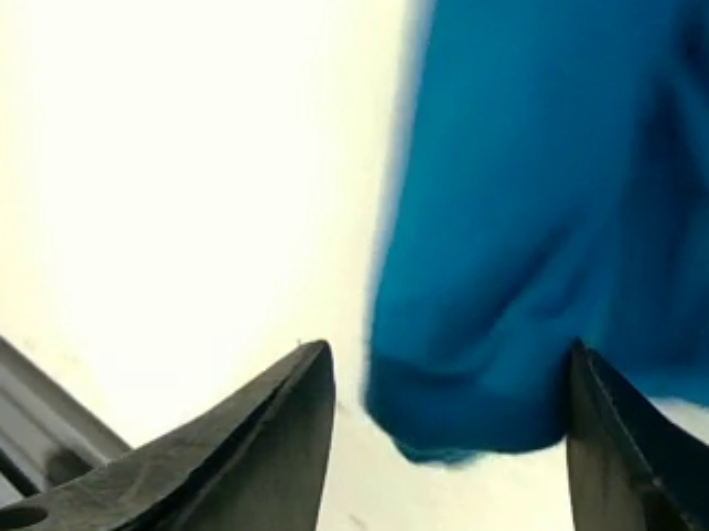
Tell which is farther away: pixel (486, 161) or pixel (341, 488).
pixel (341, 488)
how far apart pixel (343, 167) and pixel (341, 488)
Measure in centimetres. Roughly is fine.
11
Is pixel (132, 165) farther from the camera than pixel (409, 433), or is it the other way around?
pixel (132, 165)
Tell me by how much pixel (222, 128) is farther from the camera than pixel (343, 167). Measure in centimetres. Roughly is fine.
4
